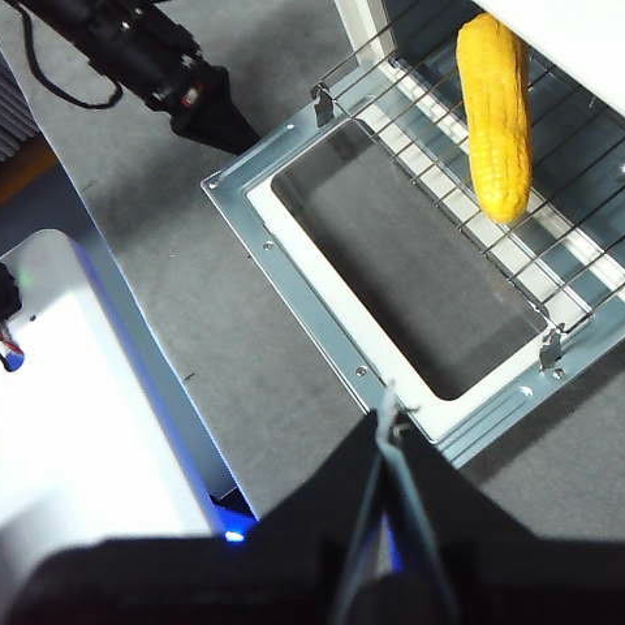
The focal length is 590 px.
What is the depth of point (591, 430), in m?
0.37
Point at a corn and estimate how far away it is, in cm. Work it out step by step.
Pixel: (488, 51)
Edges: (468, 121), (528, 113)
Apparent span = √((528 - 468)² + (121 - 113)²) = 61 px
Physical span ≈ 3.3 cm
Distance from the camera = focal length · physical span / apparent span = 590 · 3.3 / 61 = 31.9 cm
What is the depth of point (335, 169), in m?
0.48
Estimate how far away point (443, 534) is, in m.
0.08
